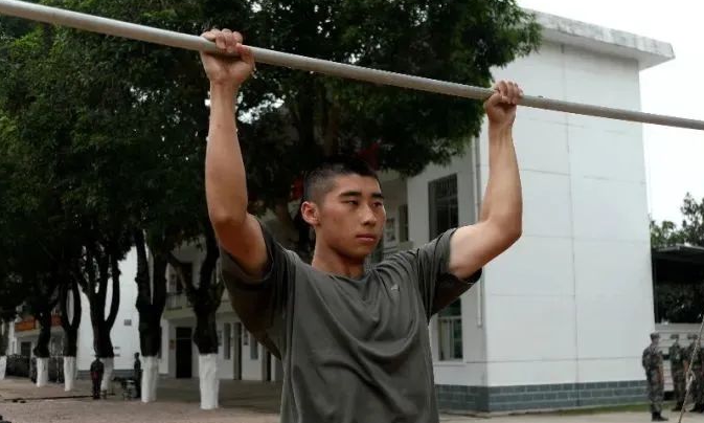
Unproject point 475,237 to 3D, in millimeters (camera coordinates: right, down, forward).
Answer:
(385, 80, 2944)

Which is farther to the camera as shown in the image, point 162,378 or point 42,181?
point 162,378

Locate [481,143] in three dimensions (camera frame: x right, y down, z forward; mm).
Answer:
(2637, -1372, 19143)

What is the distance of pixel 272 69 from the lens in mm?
14873

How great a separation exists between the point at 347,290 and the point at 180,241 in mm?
18559

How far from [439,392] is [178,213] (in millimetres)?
6994

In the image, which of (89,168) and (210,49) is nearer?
(210,49)

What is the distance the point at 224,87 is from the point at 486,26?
1246 centimetres

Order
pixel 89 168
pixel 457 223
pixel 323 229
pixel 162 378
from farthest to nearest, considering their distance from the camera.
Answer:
pixel 162 378, pixel 457 223, pixel 89 168, pixel 323 229

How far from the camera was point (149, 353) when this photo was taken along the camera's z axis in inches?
928

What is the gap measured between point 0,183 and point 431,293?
19420 millimetres

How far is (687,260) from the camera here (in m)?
22.5

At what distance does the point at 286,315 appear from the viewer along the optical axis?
266cm

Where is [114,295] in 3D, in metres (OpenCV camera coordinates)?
(-7.03, 2.49, 28.32)

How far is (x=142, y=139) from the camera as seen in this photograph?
1580 cm

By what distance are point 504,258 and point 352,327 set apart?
16675mm

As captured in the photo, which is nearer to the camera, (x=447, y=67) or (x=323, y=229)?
(x=323, y=229)

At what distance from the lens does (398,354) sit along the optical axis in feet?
8.41

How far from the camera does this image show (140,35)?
3.26 metres

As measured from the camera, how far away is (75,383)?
39.2 m

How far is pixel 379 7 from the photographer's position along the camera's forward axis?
1280 cm

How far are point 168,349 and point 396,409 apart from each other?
1684 inches

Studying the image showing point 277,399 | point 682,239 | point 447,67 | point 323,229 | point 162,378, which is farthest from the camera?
point 162,378
